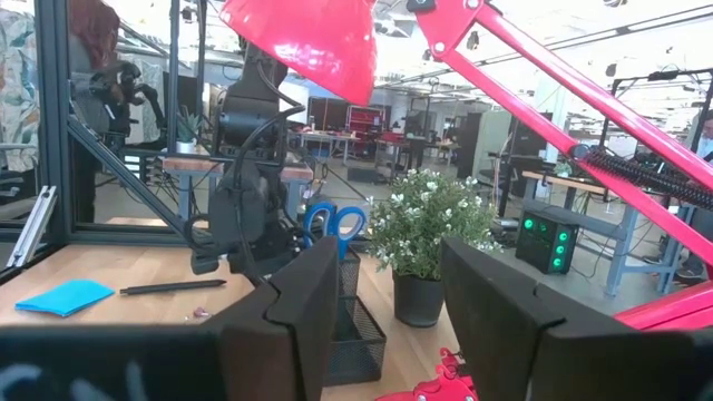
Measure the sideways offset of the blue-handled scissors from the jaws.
left 4.8 cm
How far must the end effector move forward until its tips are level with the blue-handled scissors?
30.3 cm
